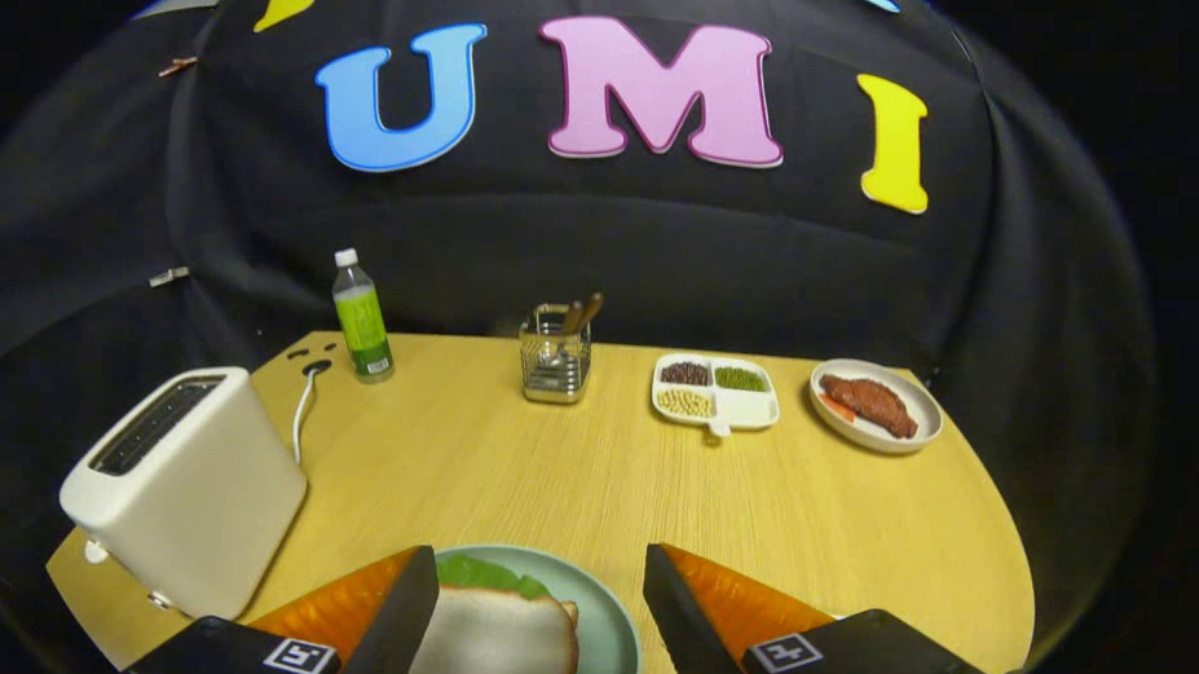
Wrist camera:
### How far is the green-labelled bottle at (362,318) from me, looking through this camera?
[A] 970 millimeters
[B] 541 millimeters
B

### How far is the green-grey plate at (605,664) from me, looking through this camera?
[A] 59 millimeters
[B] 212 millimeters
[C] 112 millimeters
B

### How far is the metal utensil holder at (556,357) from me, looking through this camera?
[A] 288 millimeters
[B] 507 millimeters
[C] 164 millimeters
B

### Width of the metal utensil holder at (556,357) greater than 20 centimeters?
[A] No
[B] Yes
A

